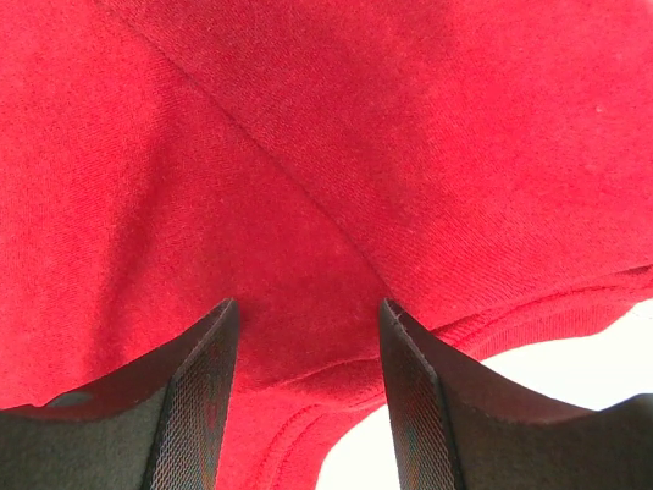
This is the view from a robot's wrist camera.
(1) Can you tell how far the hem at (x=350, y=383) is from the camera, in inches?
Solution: 6.2 inches.
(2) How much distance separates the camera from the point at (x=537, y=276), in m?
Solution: 0.135 meters.
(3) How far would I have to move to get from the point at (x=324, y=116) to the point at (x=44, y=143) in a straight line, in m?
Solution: 0.076 meters.
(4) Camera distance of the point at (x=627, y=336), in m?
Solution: 0.177 meters.
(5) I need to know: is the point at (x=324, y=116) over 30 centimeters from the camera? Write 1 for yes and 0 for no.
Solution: 0
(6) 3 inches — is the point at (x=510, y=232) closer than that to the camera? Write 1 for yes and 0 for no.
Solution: 0
